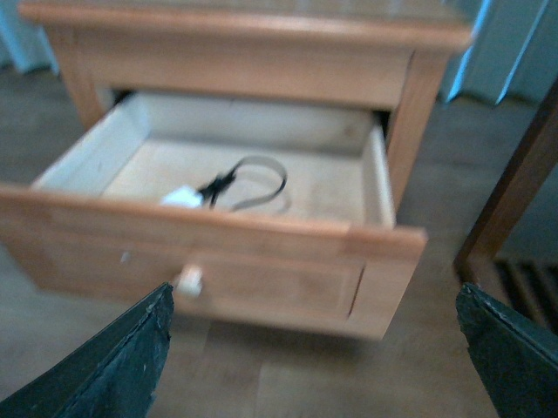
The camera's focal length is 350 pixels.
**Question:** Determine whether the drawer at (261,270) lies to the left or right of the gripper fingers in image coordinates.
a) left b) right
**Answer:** a

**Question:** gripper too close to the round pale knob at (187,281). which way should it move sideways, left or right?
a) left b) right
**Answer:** b

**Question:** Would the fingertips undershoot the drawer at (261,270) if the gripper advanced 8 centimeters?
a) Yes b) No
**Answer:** a

